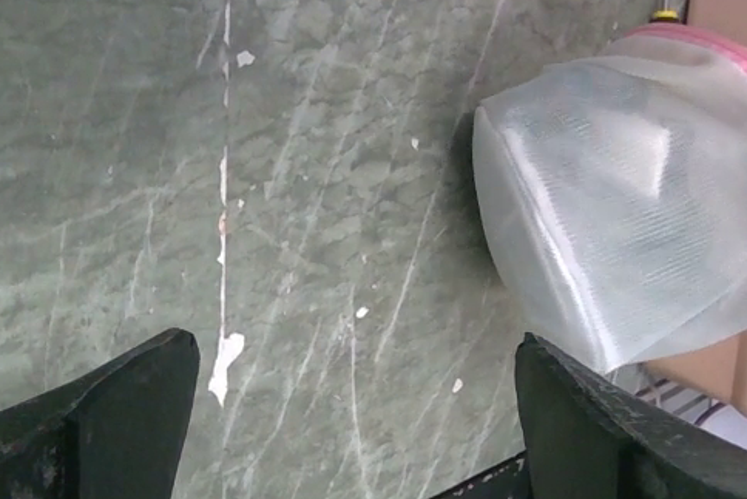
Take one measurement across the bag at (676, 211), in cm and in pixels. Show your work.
Physical size ≈ 14.9 cm
Opposite edges: (606, 49), (730, 335)
Size in the image = √((730 − 606)² + (335 − 49)²) = 312 px
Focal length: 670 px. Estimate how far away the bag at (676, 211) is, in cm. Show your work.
Distance = focal length × physical size ÷ size in the image = 670 × 14.9 ÷ 312 = 32.0 cm
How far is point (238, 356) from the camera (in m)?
0.303
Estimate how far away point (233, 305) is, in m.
0.296
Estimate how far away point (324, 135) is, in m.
0.316
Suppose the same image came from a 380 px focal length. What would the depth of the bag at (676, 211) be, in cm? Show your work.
Distance = focal length × physical size ÷ size in the image = 380 × 14.9 ÷ 312 = 18.1 cm
